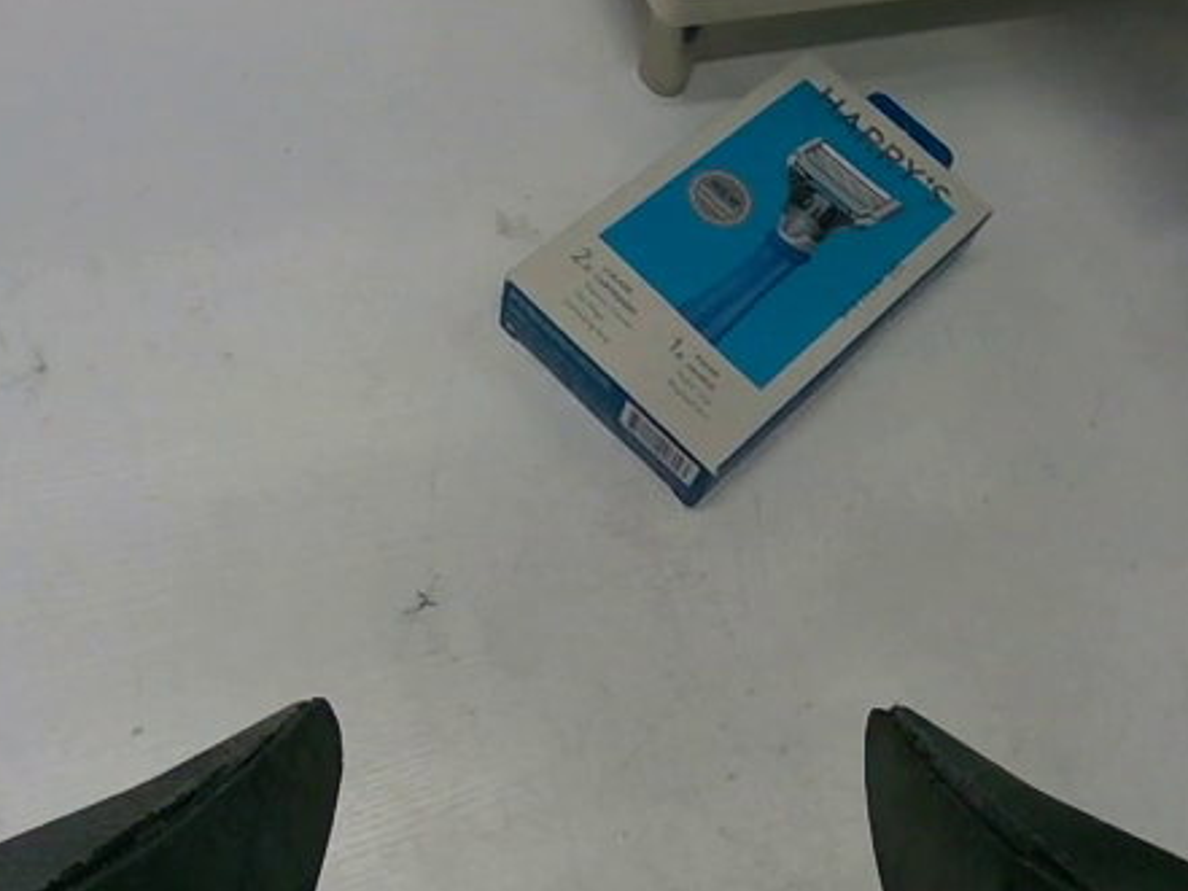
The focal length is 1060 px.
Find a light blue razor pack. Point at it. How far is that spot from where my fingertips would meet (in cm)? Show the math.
Where the fingertips would meet: at (605, 723), depth ≈ 14.9 cm
Light blue razor pack: at (709, 294), depth ≈ 41.8 cm
Ahead = object depth − fingertip depth = 41.8 − 14.9 = 26.9 cm
Right of the fingertips ≈ 3.2 cm
Down from the fingertips ≈ -13.8 cm
Distance = √(ahead² + right² + down²) = √(26.9² + 3.2² + (-13.8)²) = 30.4 cm
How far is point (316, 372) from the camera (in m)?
0.41
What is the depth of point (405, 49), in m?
0.47
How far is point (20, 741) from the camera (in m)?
0.35
